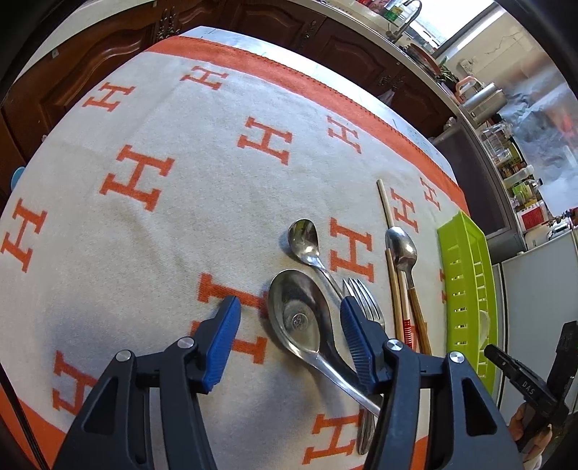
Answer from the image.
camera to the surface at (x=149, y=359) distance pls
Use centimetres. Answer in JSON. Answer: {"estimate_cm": 6.8}
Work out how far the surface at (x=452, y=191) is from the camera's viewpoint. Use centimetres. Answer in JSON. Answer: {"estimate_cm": 35.8}
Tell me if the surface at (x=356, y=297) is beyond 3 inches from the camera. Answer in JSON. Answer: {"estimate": true}
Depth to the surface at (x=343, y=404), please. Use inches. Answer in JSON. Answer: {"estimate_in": 5.1}
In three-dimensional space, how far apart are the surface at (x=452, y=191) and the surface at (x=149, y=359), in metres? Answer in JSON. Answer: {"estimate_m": 0.518}
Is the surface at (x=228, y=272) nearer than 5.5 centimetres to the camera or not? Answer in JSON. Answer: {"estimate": false}
